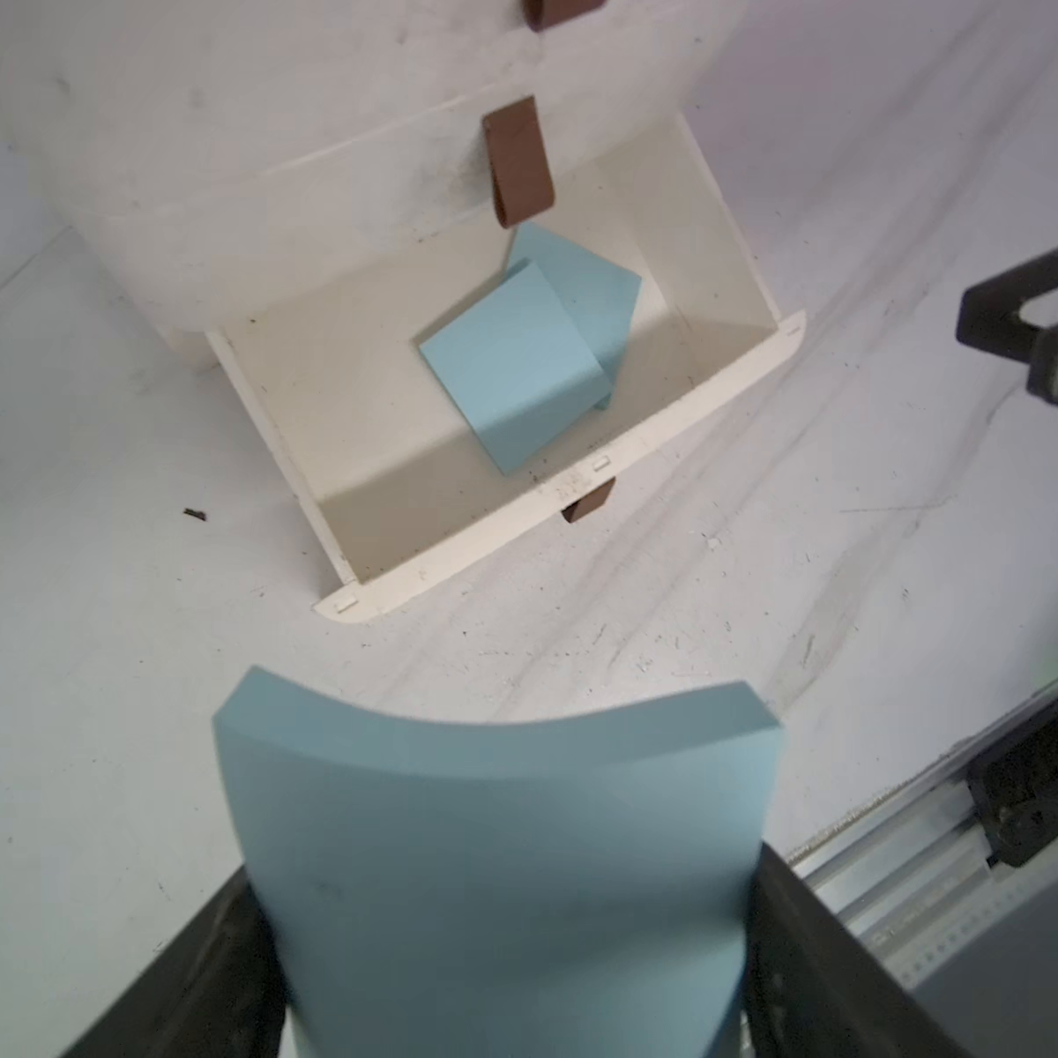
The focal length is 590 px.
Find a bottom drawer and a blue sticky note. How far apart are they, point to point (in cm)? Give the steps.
Bottom drawer: pixel (408, 501), depth ≈ 30.4 cm
Blue sticky note: pixel (514, 365), depth ≈ 31.6 cm
Difference across the image ≈ 8.7 cm
Depth difference = 31.6 - 30.4 = 1.2 cm
Total distance = sqrt(difference across the image^2 + depth difference^2) = sqrt(8.7^2 + 1.2^2) = 8.8 cm
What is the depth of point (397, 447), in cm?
30.3
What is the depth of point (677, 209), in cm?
31.0
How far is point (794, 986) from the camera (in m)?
0.07
